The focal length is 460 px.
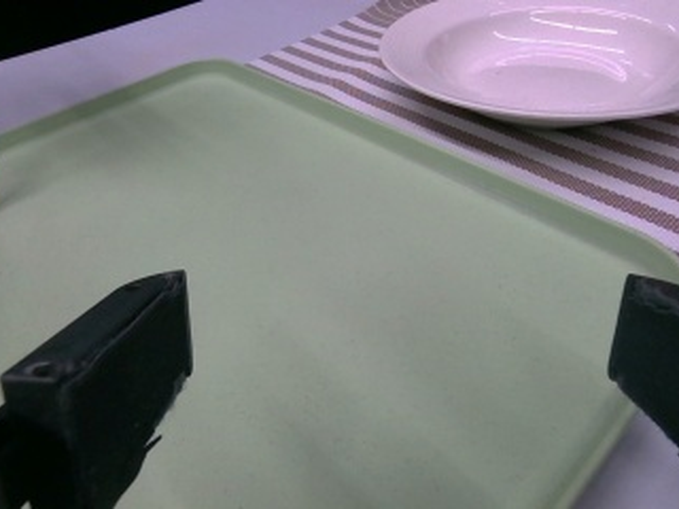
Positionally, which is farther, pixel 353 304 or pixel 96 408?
pixel 353 304

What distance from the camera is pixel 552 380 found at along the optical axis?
150 mm

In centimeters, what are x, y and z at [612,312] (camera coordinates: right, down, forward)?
(10.0, 2.1, 16.5)

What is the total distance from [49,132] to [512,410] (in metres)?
0.345

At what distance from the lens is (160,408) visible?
0.074 metres

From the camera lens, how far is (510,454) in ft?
0.441

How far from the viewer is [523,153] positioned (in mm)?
250

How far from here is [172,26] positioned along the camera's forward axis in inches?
19.77

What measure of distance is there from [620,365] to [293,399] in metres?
0.104

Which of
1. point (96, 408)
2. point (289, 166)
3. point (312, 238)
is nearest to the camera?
point (96, 408)

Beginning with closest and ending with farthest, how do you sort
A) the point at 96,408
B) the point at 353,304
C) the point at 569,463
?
the point at 96,408 → the point at 569,463 → the point at 353,304

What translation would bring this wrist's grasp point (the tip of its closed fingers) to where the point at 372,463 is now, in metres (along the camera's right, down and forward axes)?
(-0.002, 0.057, 0.027)

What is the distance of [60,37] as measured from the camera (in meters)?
0.535

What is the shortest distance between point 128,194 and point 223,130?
76mm

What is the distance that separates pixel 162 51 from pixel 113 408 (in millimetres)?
460

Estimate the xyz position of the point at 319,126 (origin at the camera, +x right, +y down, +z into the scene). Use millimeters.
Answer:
(-12, -81, 292)

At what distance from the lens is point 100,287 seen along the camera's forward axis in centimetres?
21.2

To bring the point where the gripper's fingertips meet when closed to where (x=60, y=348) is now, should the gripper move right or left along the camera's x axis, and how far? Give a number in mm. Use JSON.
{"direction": "left", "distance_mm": 49}

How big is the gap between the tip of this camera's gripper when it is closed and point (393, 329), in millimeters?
66

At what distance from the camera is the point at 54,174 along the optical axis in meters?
0.291

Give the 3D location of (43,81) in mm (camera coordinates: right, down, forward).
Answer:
(-266, -156, 421)

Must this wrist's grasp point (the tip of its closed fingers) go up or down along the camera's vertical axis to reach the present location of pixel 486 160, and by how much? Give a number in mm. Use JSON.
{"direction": "up", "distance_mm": 58}

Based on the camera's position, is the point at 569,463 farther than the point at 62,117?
No

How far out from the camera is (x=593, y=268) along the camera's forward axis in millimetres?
181

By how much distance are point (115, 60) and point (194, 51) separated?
77 millimetres

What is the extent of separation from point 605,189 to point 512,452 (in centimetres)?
14.7
